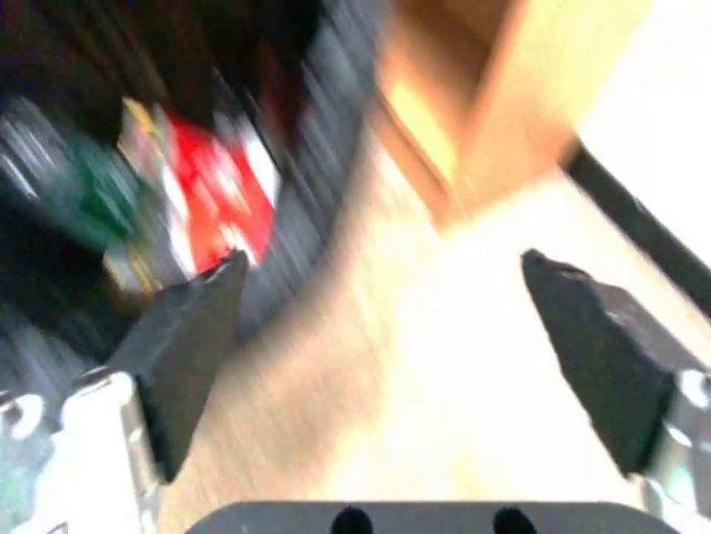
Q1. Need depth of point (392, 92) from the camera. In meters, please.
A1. 0.586

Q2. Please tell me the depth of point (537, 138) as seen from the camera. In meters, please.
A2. 0.501

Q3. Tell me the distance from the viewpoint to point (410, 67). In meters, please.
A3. 0.639

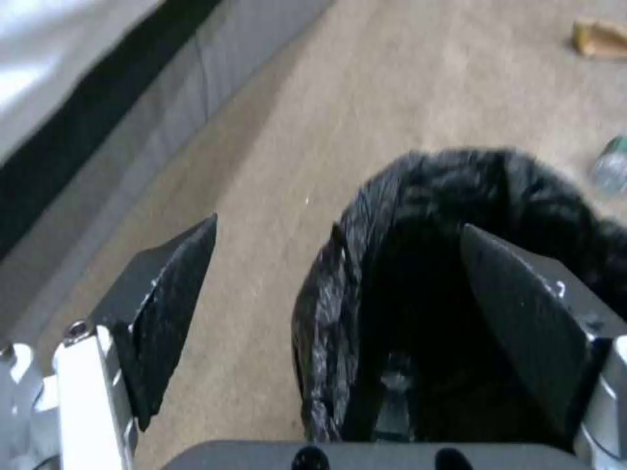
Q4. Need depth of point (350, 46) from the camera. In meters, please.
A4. 0.777

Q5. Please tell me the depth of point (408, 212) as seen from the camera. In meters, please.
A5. 0.232

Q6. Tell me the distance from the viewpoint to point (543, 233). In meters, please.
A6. 0.239

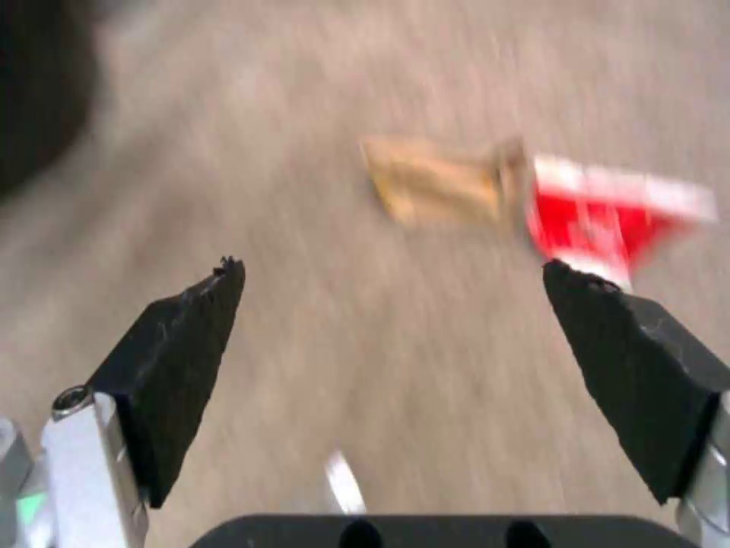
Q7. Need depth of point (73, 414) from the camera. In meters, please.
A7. 0.067

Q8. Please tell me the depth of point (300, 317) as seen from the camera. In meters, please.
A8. 0.402

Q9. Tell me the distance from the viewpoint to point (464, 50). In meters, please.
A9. 0.604

